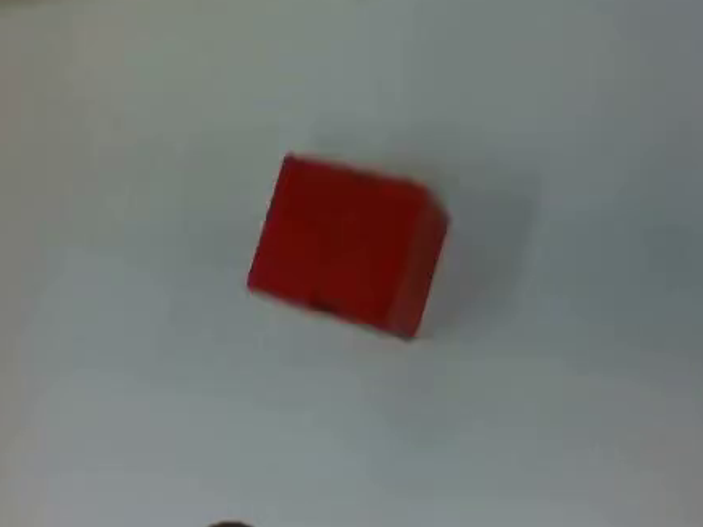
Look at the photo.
Depth reading at the surface at (453, 397)?
approx. 354 mm
Not the pixel distance, the real one: how far is the surface at (603, 95) from the surface at (571, 10)?
approx. 36 mm
What is the distance between the camera and the surface at (287, 215)?
approx. 329 mm
Say how far the surface at (453, 397) is from the surface at (628, 126).
approx. 114 mm
